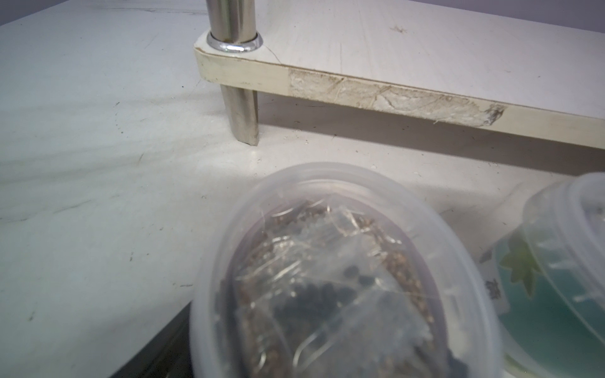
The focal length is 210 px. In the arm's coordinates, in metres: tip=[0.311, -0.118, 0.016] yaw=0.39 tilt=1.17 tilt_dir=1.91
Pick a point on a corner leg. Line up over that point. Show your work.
Corner leg: pixel (240, 99)
Where the gripper would land: (295, 311)
Gap right in the picture ≈ -0.039 m
Gap up in the picture ≈ 0.105 m
Picture right, in the arm's axes = (cos(yaw), sin(yaw)) = (cos(0.39), sin(0.39)) = (0.925, 0.380)
Picture up, in the arm's axes = (-sin(yaw), cos(yaw)) = (-0.380, 0.925)
Move = gap right × picture right + gap up × picture up = -0.039 × (0.925, 0.380) + 0.105 × (-0.380, 0.925) = (-0.076, 0.082) m
Target = tip + move = (0.311, -0.118) + (-0.076, 0.082) = (0.235, -0.036) m
Distance to move = √((-0.076)² + 0.082²) = 0.112 m
Lined up before the move (within 0.02 m)? 0.112 ≥ 0.02, so no
